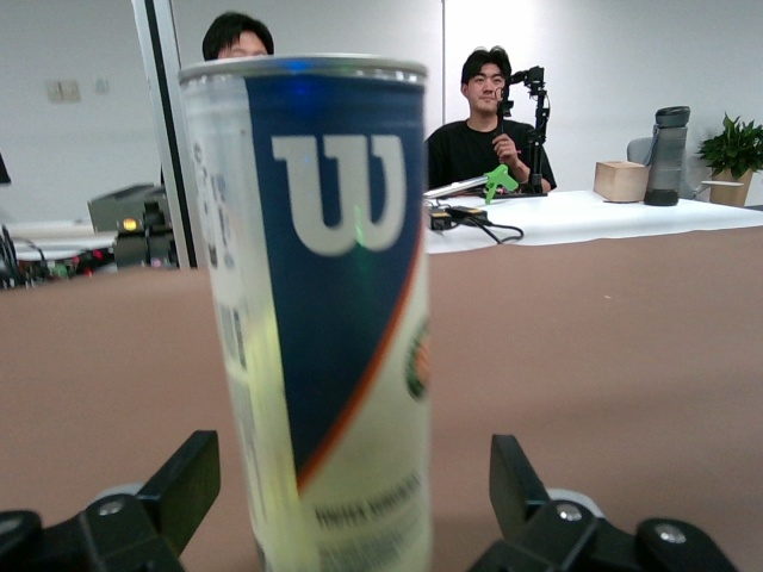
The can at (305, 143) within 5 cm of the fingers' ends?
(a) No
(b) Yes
a

